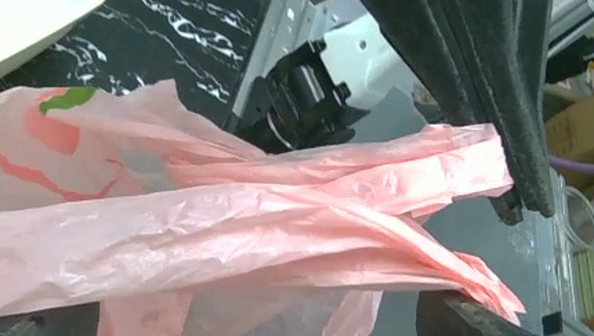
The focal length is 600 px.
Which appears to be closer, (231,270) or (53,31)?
(231,270)

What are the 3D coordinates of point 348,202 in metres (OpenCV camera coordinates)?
(0.010, 0.007, 0.123)

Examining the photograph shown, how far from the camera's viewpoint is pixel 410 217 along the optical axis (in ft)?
0.425

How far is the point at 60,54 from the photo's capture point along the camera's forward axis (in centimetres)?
54.6

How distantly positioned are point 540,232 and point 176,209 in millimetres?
890

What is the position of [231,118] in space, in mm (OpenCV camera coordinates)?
(-70, -52, 638)

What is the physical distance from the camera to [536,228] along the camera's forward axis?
909mm

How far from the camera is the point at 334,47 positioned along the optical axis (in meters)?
0.515

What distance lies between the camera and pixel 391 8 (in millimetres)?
132

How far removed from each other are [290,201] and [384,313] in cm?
54.4

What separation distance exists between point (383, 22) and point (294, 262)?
55 mm

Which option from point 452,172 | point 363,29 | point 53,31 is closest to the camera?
point 452,172

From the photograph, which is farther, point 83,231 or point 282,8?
point 282,8

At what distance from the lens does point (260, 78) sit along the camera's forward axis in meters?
0.678

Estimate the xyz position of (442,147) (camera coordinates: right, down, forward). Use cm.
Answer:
(3.2, -0.4, 13.4)

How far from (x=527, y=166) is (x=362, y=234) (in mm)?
45

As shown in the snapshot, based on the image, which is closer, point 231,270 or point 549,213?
point 231,270

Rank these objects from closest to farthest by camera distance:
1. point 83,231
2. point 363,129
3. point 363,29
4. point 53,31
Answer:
point 83,231, point 53,31, point 363,29, point 363,129

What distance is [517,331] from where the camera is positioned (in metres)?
0.107

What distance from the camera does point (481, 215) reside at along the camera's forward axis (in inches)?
33.03

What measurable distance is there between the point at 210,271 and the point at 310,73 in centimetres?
41.8

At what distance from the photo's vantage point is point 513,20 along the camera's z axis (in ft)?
0.438
